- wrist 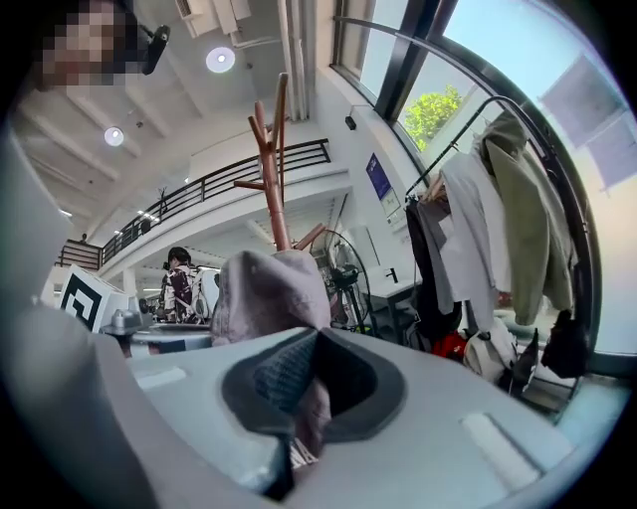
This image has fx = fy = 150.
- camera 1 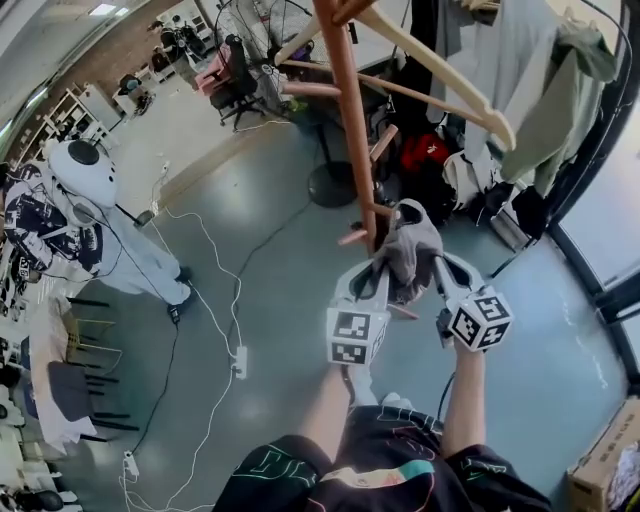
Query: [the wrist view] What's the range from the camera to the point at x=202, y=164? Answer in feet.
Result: 8.6 ft
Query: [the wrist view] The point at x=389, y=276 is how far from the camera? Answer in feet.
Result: 5.5 ft
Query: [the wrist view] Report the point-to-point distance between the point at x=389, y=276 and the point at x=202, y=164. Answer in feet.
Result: 14.3 ft
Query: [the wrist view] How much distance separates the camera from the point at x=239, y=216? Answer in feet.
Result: 7.0 ft
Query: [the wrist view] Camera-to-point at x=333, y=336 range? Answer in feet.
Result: 0.3 ft
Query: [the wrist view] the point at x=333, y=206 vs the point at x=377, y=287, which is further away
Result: the point at x=333, y=206
